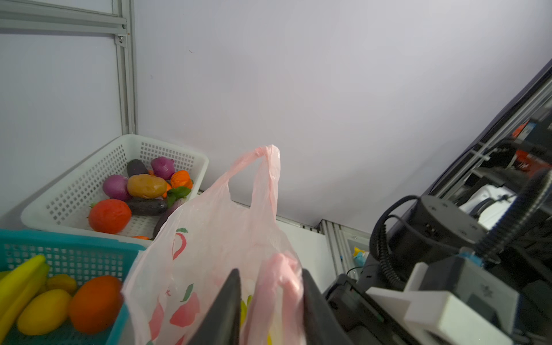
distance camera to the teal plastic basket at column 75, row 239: 13.0 inches
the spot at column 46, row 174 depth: 16.1 inches
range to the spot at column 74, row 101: 16.6 inches
